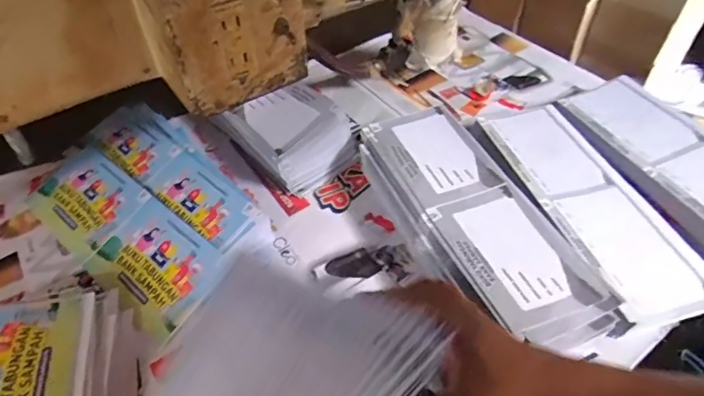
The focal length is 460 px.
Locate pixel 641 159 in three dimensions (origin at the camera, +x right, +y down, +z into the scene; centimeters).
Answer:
(37.1, -5.0, 59.7)

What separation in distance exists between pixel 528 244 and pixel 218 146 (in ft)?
1.406

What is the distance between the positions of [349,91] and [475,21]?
33.9 centimetres

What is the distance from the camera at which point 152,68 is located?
17.76 inches

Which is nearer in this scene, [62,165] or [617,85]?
[62,165]

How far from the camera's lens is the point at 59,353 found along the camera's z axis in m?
0.416

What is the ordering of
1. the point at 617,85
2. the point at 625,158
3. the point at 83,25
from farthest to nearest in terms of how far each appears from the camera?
the point at 617,85
the point at 625,158
the point at 83,25

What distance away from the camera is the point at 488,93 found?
2.411ft

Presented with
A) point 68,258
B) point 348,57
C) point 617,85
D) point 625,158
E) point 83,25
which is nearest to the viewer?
point 83,25

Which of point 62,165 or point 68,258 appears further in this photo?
point 62,165

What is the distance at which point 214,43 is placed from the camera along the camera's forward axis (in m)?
0.372

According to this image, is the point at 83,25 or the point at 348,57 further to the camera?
the point at 348,57

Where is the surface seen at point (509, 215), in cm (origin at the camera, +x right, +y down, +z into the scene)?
(16.9, 1.8, 49.9)

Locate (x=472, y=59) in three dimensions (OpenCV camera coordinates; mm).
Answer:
(219, -251, 820)

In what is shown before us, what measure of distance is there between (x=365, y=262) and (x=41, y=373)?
32.0 centimetres

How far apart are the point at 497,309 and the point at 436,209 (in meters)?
0.125

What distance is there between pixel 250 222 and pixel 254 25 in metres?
0.216

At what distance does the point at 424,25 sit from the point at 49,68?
499mm

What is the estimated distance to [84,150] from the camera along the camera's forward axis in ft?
2.024

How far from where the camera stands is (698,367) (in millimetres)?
616

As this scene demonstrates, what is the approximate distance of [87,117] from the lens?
62.8 centimetres

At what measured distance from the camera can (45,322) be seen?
1.420 feet

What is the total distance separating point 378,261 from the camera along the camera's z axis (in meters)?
0.521
